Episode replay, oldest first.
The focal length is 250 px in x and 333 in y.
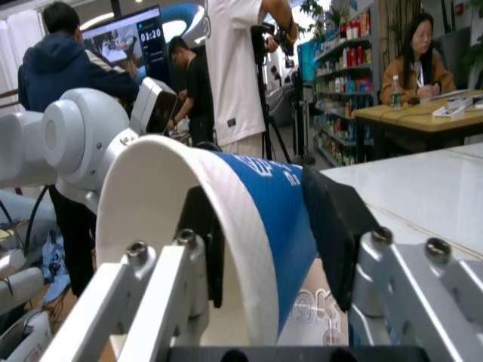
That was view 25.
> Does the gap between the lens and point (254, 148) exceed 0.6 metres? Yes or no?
yes
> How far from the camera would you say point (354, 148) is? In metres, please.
2.69
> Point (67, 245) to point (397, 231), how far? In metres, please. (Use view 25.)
1.75
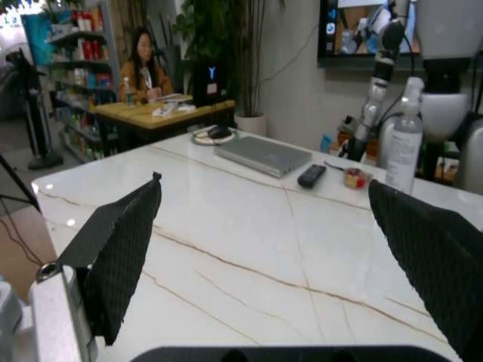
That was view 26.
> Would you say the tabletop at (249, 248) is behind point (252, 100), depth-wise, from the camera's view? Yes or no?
no
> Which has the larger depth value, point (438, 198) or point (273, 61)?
point (273, 61)
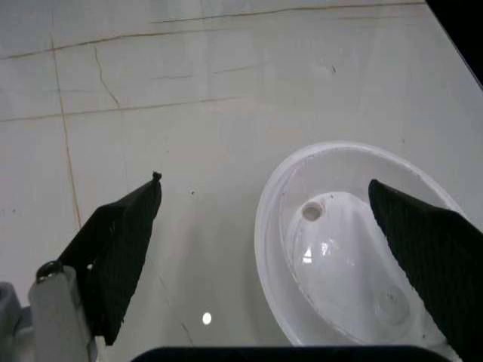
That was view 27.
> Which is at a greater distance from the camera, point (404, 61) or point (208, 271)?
point (404, 61)
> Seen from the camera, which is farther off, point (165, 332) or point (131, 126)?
point (131, 126)
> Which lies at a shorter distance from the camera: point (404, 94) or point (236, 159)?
point (236, 159)
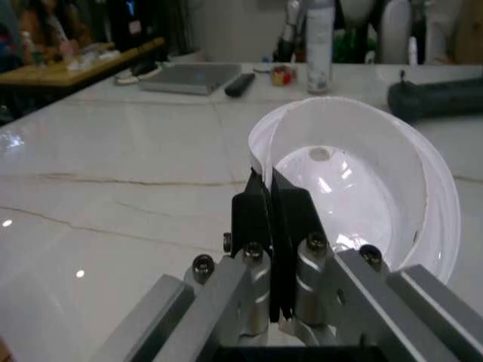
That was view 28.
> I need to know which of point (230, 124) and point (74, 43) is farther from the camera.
point (74, 43)
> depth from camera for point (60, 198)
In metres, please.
0.42
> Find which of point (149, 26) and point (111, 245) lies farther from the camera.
point (149, 26)
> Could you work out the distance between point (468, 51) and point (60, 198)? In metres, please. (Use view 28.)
2.10
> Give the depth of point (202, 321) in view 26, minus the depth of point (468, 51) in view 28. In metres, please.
-1.14
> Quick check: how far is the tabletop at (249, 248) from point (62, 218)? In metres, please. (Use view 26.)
0.46
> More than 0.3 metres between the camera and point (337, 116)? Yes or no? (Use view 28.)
no
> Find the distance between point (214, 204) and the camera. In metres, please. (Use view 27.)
0.14
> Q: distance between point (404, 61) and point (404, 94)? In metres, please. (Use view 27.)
0.04
